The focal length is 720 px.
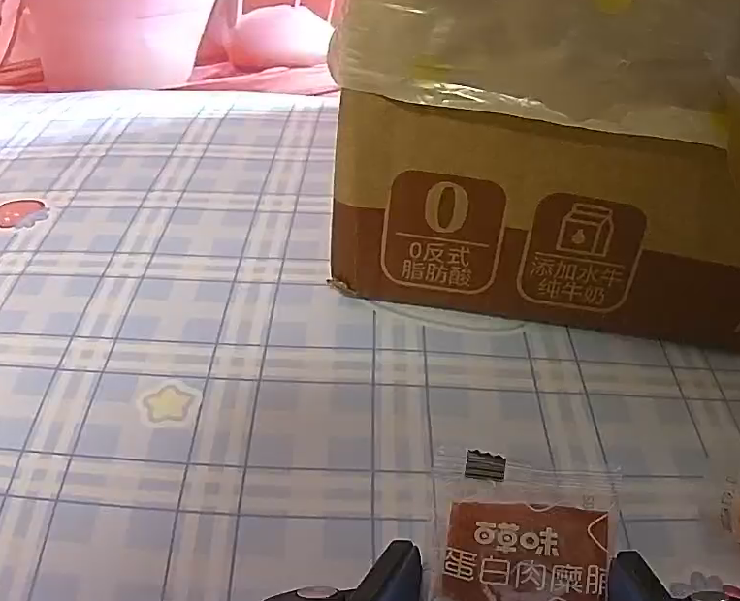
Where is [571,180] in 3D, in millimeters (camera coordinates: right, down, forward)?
(59, -37, 208)

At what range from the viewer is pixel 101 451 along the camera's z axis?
0.628ft

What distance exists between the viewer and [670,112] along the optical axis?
18.6 centimetres

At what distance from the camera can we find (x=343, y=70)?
201mm

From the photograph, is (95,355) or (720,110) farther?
(95,355)

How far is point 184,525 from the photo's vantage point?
0.173 m

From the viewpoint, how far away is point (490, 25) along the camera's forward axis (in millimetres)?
183

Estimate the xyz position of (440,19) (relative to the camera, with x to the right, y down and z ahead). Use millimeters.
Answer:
(16, -76, 185)

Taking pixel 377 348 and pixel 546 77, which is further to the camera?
pixel 377 348

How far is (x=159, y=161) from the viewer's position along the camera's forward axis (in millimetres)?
336

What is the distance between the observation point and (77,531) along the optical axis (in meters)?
0.170

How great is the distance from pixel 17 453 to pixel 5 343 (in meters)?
0.052

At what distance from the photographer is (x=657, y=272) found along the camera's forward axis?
22.2cm

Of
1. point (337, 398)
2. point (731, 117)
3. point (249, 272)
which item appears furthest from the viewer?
point (249, 272)

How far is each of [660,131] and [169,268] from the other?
0.578 ft

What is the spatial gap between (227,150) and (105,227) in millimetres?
84

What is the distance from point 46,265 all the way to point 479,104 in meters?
0.175

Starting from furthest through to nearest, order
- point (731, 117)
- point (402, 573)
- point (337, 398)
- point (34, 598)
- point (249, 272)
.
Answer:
point (249, 272)
point (337, 398)
point (731, 117)
point (34, 598)
point (402, 573)

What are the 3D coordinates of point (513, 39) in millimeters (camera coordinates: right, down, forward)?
(36, -71, 184)

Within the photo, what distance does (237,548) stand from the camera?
0.169 metres

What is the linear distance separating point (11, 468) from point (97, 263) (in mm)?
101

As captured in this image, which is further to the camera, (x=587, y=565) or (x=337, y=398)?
(x=337, y=398)

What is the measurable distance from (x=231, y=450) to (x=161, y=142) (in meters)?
0.214
